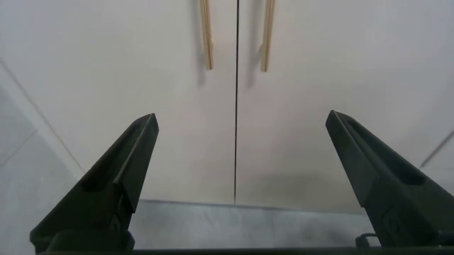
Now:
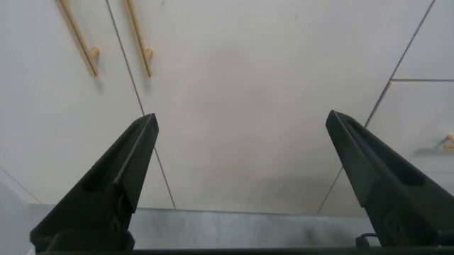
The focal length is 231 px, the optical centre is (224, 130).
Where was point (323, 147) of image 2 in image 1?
[408, 144]
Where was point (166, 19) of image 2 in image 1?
[309, 14]
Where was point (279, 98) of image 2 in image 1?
[386, 95]
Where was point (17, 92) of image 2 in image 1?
[127, 84]
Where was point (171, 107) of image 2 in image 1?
[276, 101]
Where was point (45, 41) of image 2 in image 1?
[178, 33]
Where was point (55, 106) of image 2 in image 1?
[159, 99]
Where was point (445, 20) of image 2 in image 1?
out of view
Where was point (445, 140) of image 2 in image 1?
out of view
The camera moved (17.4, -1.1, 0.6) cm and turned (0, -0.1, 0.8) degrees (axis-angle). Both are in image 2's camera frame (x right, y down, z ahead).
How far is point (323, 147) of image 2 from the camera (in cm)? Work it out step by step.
In image 1: (408, 144)
Lens distortion: too large to triangulate
Depth by eye ~ 44.0 cm
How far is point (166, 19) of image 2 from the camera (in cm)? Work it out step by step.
In image 1: (309, 14)
Lens distortion: small
Without the rotation = (309, 14) rotated by (0, 0.1, -0.8) degrees = (308, 13)
Shift in x = 308 - 166 = 142 px
Pixels from centre = 308 - 224 = 84 px
Depth = (focal length * move right - pixels from centre * move ahead) / shift = (231 * 17.4 - 84 * 0.6) / 142 = (4019.4 - 50.4) / 142 = 3969 / 142 = 28.0 cm
